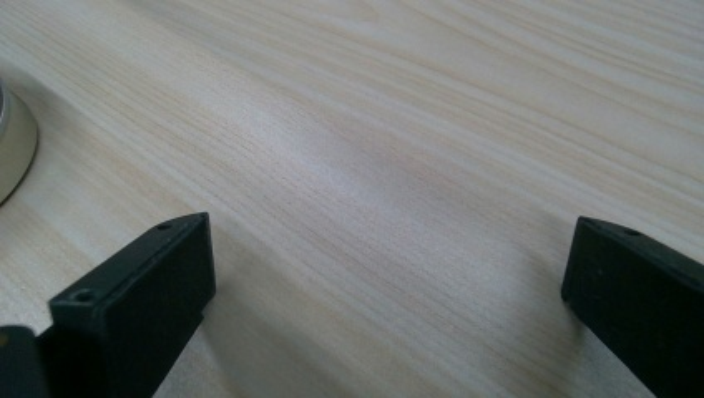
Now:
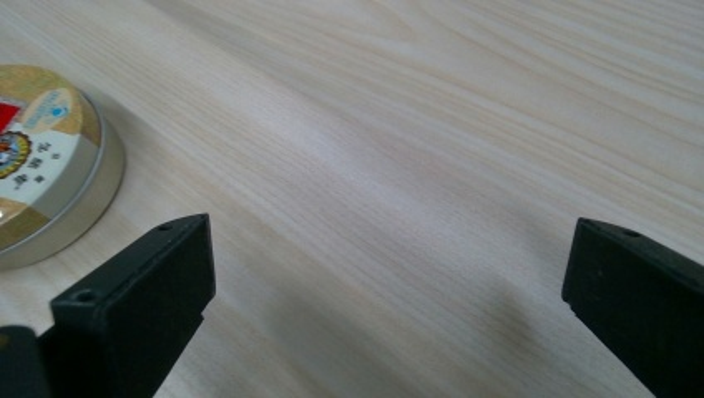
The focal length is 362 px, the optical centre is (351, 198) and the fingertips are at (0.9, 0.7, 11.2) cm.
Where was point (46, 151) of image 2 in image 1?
out of view
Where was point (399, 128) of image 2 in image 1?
[357, 109]
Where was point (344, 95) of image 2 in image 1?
[297, 75]
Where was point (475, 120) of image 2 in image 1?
[441, 101]
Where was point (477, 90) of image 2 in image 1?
[444, 71]
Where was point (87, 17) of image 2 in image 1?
out of view
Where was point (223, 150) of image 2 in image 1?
[156, 132]
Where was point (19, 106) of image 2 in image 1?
out of view
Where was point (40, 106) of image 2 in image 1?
out of view
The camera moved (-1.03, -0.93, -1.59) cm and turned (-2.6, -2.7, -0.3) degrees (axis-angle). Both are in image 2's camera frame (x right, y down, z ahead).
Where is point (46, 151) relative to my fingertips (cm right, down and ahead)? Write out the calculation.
Match in image 1: out of view, so can't triangulate
Depth ≈ 11.1 cm
Right of the camera = (x - centre x) · depth / focal length = (46 - 351) · 11.1 / 362 = -9.4 cm
Down from the camera = (y - centre y) · depth / focal length = (151 - 198) · 11.1 / 362 = -1.4 cm
From the fingertips = (right, down, depth) - fingertips = (-9.4, -1.4, 11.1) - (0.9, 0.7, 11.2) = (-10.3, -2.1, -0.1) cm
Between the fingers? no
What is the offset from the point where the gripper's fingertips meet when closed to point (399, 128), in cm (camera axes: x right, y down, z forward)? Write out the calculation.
Match in image 1: (357, 109)
Lens distortion: small
With the camera's turn undone = (357, 109) rotated by (2.6, 2.7, 0.3) degrees = (375, 91)
Parallax in y = 91 - 128 = -37 px
Pixels from centre = 91 - 198 = -107 px
Depth = (focal length · move down - pixels from centre · move ahead) / parallax = (362 · (-0.93) - (-107) · (-1.59)) / (-37) = (-336.66 - 170.13) / (-37) = -506.79 / (-37) = 13.7 cm
Right of the camera = (x - centre x) · depth / focal length = (399 - 351) · 13.7 / 362 = 1.8 cm
Down from the camera = (y - centre y) · depth / focal length = (128 - 198) · 13.7 / 362 = -2.6 cm
From the fingertips = (right, down, depth) - fingertips = (1.8, -2.6, 13.7) - (0.9, 0.7, 11.2) = (0.9, -3.3, 2.5) cm
Between the fingers? no
